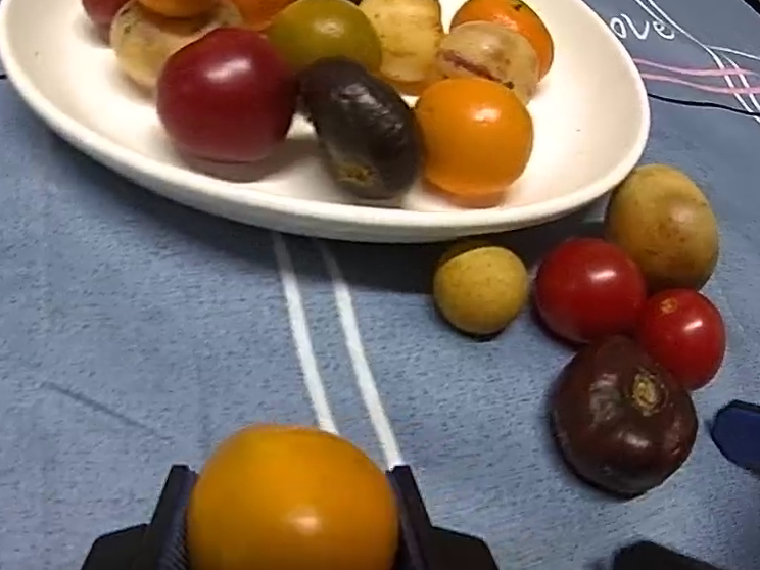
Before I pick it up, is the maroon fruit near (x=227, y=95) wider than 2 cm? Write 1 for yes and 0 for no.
1
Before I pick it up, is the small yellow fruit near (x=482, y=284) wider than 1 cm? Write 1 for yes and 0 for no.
1
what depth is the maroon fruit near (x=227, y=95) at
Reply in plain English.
That's 16.4 cm.
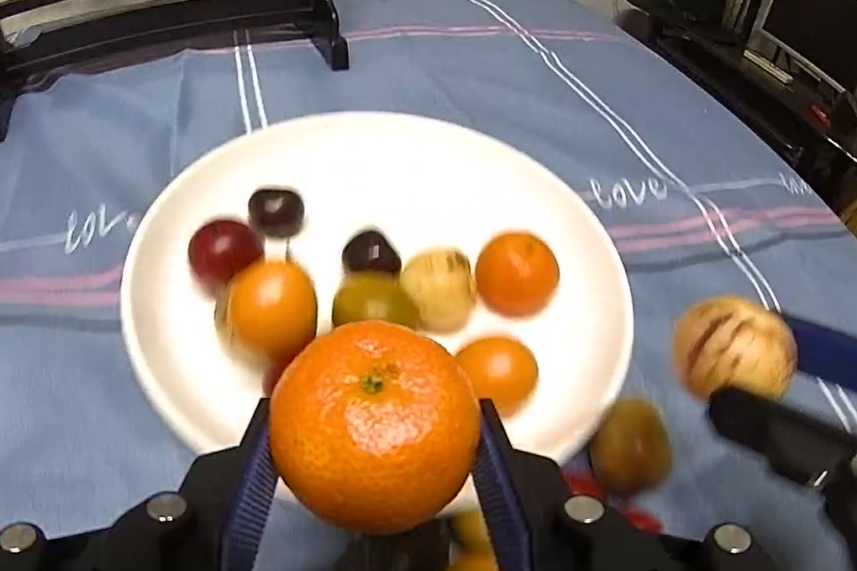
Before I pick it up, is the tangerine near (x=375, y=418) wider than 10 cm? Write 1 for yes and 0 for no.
0
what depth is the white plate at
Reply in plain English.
That's 32.6 cm.
